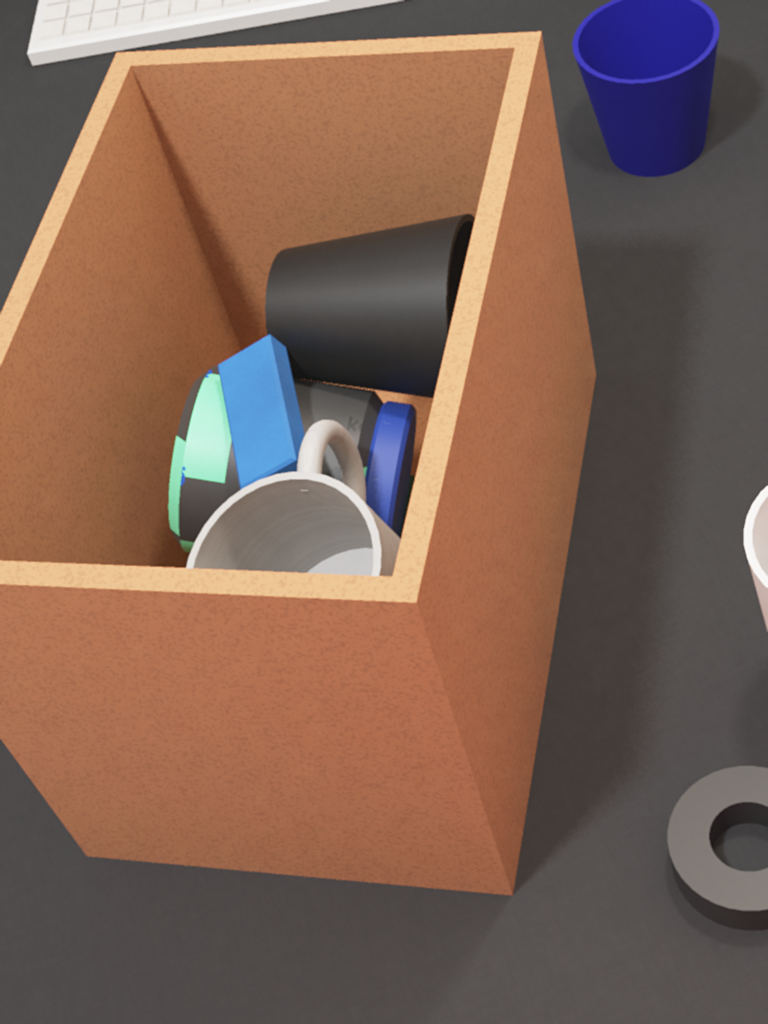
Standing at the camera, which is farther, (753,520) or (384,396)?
(384,396)

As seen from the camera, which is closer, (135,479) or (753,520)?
(753,520)

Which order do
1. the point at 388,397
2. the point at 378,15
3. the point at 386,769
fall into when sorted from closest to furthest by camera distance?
the point at 386,769
the point at 388,397
the point at 378,15

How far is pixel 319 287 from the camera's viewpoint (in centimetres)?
74.9

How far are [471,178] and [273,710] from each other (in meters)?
0.29

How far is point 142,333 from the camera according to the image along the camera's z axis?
807 mm

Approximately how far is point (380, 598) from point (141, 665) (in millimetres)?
114

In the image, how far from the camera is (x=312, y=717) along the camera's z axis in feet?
2.10

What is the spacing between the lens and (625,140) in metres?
0.97

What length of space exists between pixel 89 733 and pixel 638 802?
240 millimetres

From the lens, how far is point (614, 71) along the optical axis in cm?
99.8

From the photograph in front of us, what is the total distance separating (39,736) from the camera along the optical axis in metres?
0.70

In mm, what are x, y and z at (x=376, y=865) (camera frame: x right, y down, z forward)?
(-3, 152, 736)

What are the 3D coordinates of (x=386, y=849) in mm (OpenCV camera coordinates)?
(1, 142, 721)

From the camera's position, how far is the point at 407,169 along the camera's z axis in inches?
31.66

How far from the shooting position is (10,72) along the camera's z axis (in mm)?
1192

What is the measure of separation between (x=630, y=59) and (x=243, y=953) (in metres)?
0.56
